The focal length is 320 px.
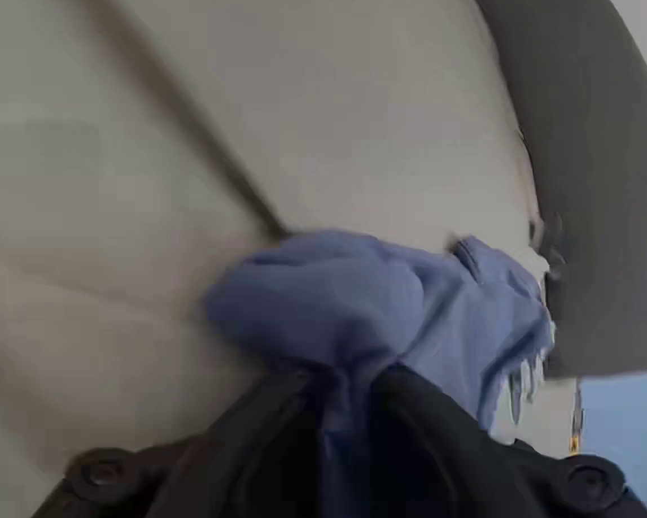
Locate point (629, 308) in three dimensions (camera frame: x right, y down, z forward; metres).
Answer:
(0.773, 0.165, 0.567)

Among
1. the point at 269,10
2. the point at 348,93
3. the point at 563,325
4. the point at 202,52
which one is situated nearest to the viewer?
the point at 202,52

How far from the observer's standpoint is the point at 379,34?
8.09 inches

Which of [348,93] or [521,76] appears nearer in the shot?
[348,93]

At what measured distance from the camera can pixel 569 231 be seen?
704 mm

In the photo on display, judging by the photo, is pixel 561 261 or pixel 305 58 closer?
pixel 305 58

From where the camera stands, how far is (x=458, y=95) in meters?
0.360

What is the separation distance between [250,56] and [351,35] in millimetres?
101

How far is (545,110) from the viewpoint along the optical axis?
0.750 meters

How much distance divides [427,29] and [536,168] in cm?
68.6

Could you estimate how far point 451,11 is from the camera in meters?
0.462

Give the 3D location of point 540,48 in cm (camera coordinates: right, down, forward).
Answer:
(72.5, -68.8, 74.3)

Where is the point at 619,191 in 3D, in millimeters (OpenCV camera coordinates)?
(790, -150, 598)

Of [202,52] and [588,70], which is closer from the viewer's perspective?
[202,52]

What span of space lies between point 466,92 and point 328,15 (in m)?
0.328

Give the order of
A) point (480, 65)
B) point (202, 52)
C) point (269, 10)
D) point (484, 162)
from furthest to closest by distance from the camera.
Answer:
point (480, 65) > point (484, 162) > point (269, 10) > point (202, 52)

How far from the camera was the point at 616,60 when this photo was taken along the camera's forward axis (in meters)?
0.562

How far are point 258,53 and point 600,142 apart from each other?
982 millimetres

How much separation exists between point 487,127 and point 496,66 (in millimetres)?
585

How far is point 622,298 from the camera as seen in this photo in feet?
1.916

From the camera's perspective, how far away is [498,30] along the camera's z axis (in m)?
0.848

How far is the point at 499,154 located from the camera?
0.512m

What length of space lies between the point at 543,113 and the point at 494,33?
404 mm
